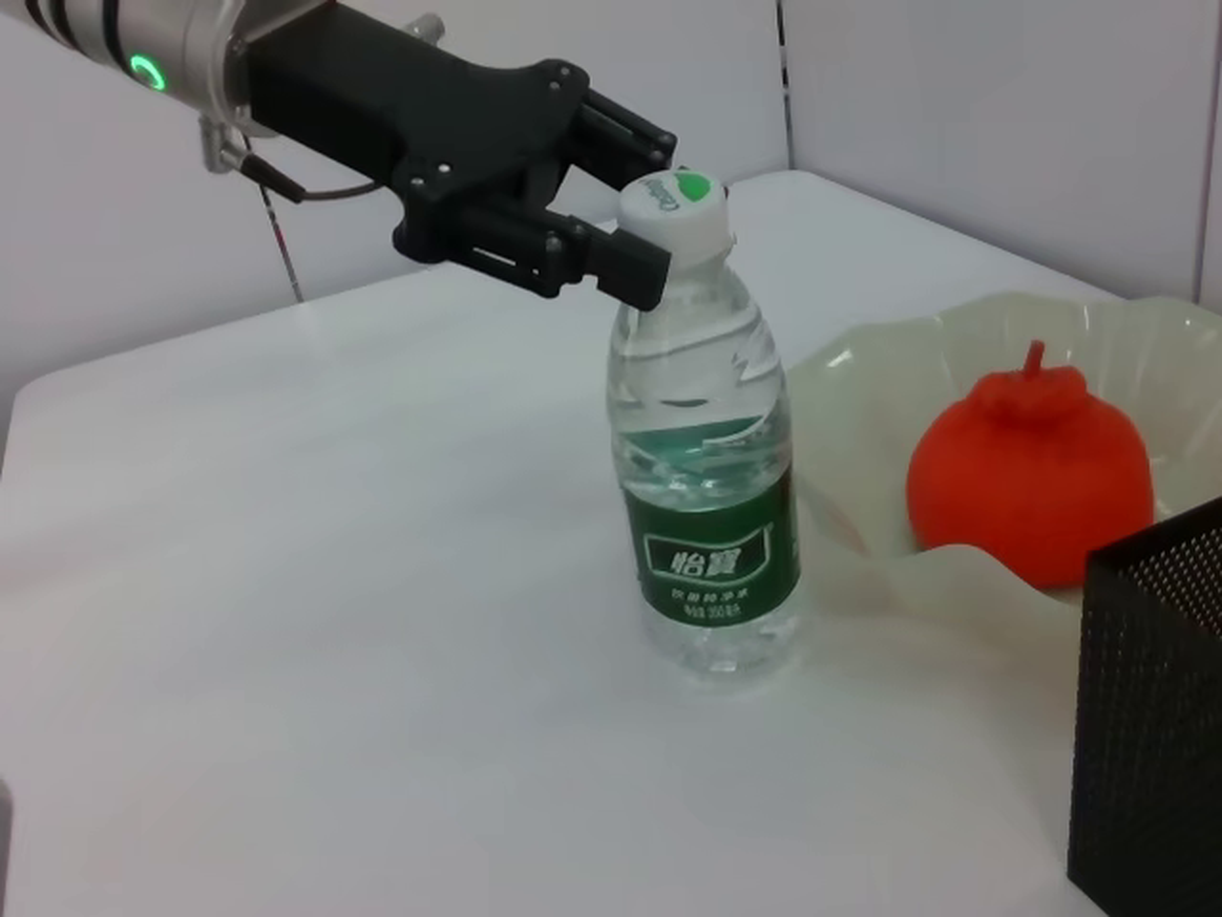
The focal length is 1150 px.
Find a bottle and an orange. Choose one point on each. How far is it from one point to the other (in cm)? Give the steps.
Bottle: at (701, 478), depth ≈ 37.6 cm
Orange: at (1033, 470), depth ≈ 41.6 cm
Offset in the image plane ≈ 12.1 cm
Depth offset = 41.6 − 37.6 = 4.0 cm
Distance = √(offset in the image plane² + depth offset²) = √(12.1² + 4.0²) = 12.7 cm
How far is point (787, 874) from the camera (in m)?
0.343
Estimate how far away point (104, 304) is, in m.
0.801
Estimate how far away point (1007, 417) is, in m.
0.425
